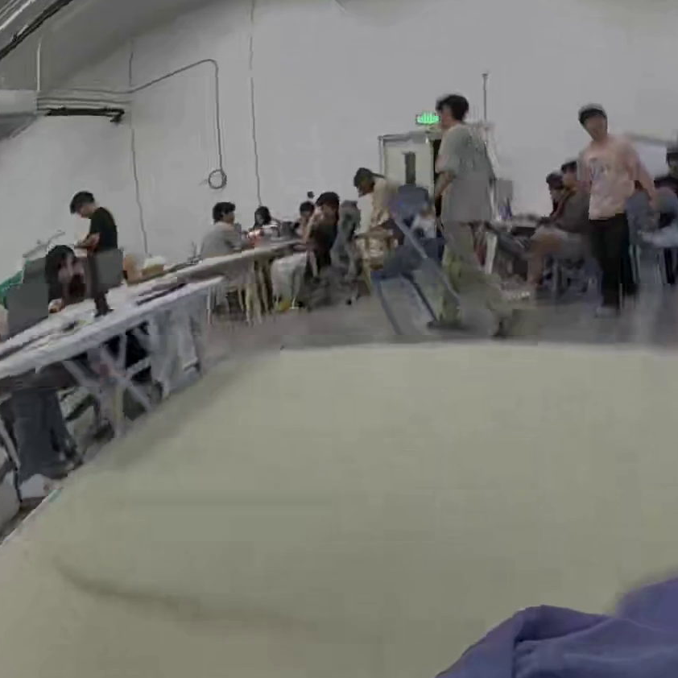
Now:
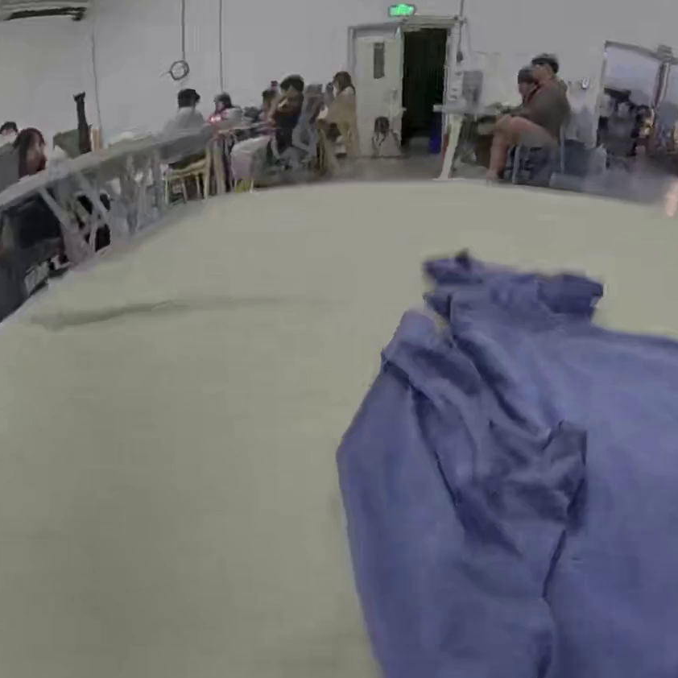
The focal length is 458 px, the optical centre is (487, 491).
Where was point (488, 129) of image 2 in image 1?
[523, 241]
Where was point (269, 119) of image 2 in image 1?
[307, 237]
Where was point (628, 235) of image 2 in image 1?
out of view
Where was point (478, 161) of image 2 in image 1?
[515, 272]
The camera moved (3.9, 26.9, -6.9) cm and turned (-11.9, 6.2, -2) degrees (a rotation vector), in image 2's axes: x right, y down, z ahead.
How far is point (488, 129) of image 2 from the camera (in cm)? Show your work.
In image 1: (523, 241)
Lens distortion: too large to triangulate
Depth ≈ 339.6 cm
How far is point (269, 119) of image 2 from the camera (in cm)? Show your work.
In image 1: (307, 237)
Lens distortion: too large to triangulate
Depth ≈ 301.1 cm
